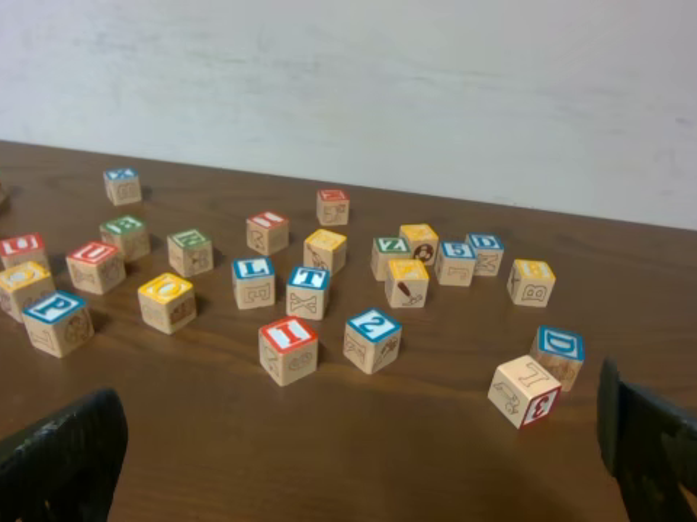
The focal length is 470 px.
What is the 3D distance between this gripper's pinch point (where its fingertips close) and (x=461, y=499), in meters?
0.201

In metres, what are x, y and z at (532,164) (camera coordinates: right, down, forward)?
(0.228, -0.120, 0.579)

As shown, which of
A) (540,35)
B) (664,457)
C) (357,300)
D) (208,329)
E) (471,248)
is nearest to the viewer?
(664,457)

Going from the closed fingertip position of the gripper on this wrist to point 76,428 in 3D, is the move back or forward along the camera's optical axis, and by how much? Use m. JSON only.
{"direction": "back", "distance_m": 0.017}

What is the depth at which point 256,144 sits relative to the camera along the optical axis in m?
0.618

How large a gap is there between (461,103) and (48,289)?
46.1cm

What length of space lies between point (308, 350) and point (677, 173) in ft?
1.698

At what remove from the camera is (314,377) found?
32.9cm

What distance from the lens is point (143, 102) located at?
61.3cm

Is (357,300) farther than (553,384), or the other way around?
(357,300)

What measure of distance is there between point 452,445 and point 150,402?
0.632 ft

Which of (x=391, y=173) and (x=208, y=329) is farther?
(x=391, y=173)

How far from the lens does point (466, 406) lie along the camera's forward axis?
317 mm

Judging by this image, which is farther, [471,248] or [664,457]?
[471,248]

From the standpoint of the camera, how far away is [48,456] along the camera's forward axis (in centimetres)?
7.1

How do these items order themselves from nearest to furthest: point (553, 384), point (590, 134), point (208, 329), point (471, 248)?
point (553, 384)
point (208, 329)
point (471, 248)
point (590, 134)

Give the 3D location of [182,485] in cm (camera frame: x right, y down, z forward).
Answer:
(-9.0, 12.2, 25.7)

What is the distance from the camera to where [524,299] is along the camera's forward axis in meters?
0.416

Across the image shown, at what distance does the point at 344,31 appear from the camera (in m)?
0.535

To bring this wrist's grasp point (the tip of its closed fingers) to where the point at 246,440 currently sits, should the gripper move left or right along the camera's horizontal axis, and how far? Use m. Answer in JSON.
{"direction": "left", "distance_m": 0.063}

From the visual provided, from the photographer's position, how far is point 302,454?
277 mm

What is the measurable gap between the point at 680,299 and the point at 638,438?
45.6cm

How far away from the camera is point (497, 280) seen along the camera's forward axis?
17.83 inches

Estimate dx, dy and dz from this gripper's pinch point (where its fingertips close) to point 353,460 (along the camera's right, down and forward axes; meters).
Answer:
(0.002, 0.083, 0.182)

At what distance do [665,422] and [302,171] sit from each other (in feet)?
1.908

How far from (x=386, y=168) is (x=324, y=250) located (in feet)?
0.756

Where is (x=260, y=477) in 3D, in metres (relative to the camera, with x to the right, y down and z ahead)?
(-0.049, 0.121, 0.263)
